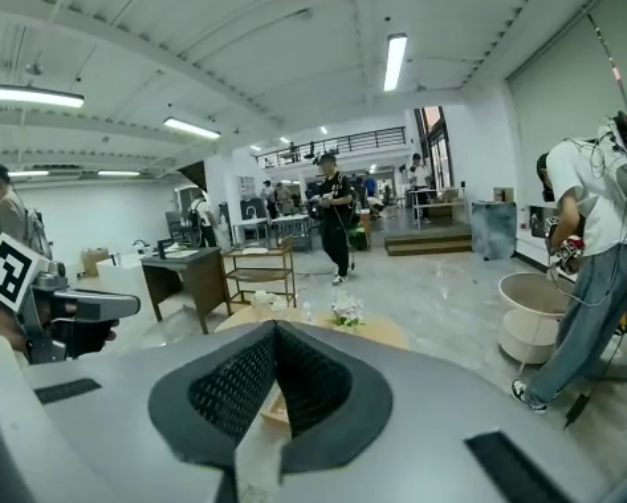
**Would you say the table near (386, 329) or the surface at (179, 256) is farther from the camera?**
surface at (179, 256)

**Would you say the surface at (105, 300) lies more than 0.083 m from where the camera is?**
yes

